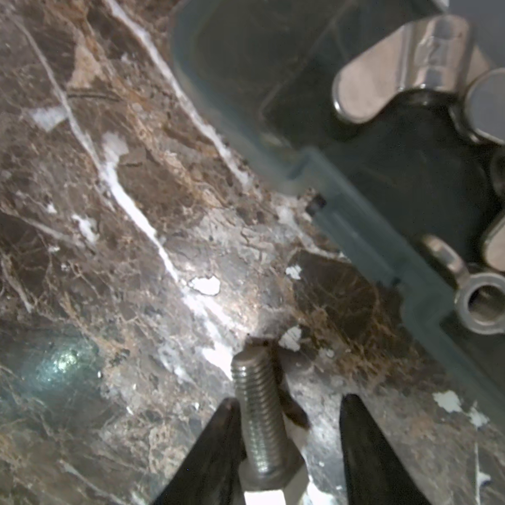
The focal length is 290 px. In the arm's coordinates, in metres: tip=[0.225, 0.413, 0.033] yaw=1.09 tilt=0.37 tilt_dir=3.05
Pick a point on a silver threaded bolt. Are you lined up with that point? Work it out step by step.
Silver threaded bolt: pixel (267, 440)
Going straight down, the gripper lands at: (295, 377)
Gap right in the picture ≈ -0.008 m
Gap up in the picture ≈ -0.014 m
Picture right, in the arm's axes = (cos(yaw), sin(yaw)) = (cos(1.09), sin(1.09)) = (0.462, 0.887)
Picture up, in the arm's axes = (-sin(yaw), cos(yaw)) = (-0.887, 0.462)
Move = gap right × picture right + gap up × picture up = -0.008 × (0.462, 0.887) + (-0.014) × (-0.887, 0.462) = (0.009, -0.014) m
Goal = tip + move = (0.225, 0.413) + (0.009, -0.014) = (0.234, 0.399) m
Length of the move = √(0.009² + (-0.014)²) = 0.017 m
Lined up (within 0.02 m)? 0.017 < 0.02, so yes
